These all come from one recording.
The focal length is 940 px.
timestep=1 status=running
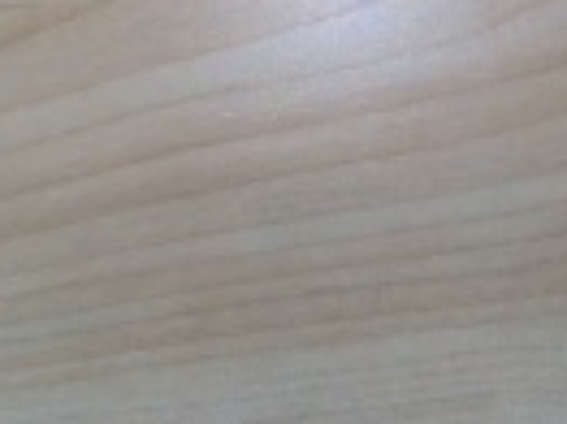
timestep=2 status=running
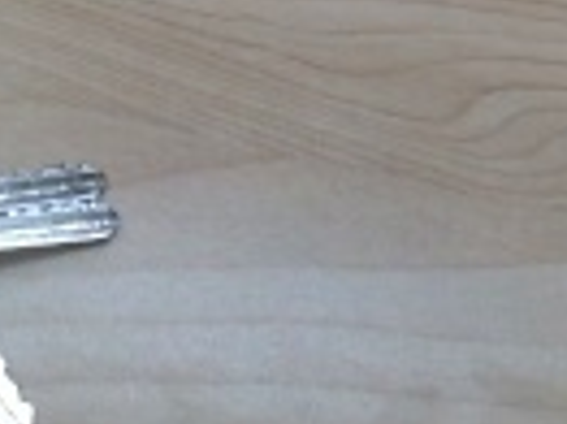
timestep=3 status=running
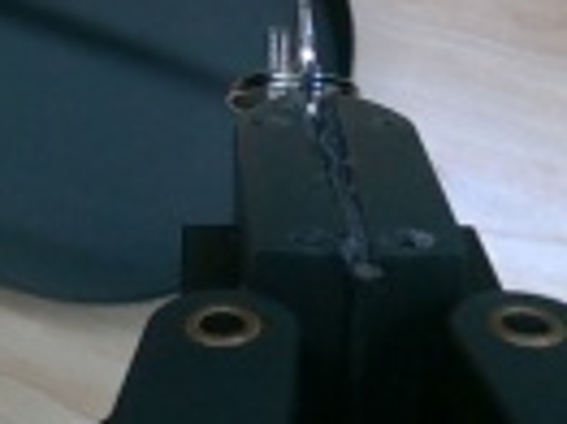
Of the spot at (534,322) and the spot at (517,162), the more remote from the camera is the spot at (517,162).
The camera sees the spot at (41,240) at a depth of 30.3 cm.
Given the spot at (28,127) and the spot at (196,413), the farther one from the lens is the spot at (28,127).
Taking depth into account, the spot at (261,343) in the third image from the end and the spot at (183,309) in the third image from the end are 1.3 cm apart.
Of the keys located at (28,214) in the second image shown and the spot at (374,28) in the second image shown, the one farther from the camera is the spot at (374,28) in the second image shown.
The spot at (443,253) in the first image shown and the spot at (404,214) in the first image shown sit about 0.9 cm from each other.
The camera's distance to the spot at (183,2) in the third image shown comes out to 31.3 cm.
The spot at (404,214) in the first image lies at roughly 14.7 cm from the camera.
